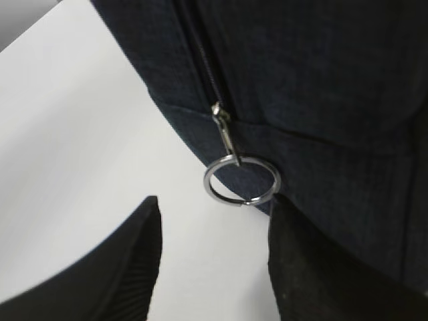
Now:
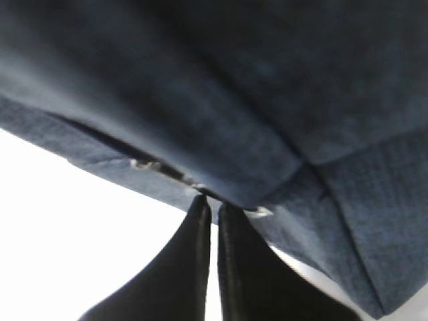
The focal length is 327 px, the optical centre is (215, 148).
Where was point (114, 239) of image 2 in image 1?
[147, 164]
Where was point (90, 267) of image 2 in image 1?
[118, 182]
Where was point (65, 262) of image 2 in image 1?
[94, 173]
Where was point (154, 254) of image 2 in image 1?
[184, 183]
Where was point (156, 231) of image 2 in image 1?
[191, 166]
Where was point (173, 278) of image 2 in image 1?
on the gripper
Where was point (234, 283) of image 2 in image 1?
on the gripper
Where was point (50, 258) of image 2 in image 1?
[80, 167]
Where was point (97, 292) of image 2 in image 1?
[119, 202]
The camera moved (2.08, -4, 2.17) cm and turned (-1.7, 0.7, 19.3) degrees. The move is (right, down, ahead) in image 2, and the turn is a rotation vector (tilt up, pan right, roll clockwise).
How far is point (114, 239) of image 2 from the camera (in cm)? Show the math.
In image 1: (147, 164)
Lens distortion: small
Corrected for the turn = (147, 164) rotated by (1.7, -0.7, -19.3) degrees = (151, 177)
Shift in y = 177 − 239 = -62 px
Pixels from centre = 177 − 148 = 29 px
Depth = (focal length × move down − pixels from centre × move ahead) ÷ shift = (327 × (-4) − 29 × 2.17) ÷ (-62) = (-1308 − 62.93) ÷ (-62) = -1370.93 ÷ (-62) = 22.1 cm
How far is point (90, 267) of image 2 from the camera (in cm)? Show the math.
In image 1: (118, 182)
Lens distortion: small
Corrected for the turn = (118, 182) rotated by (1.7, -0.7, -19.3) degrees = (129, 203)
Shift in y = 203 − 267 = -64 px
Pixels from centre = 203 − 148 = 55 px
Depth = (focal length × move down − pixels from centre × move ahead) ÷ shift = (327 × (-4) − 55 × 2.17) ÷ (-64) = (-1308 − 119.35) ÷ (-64) = -1427.35 ÷ (-64) = 22.3 cm
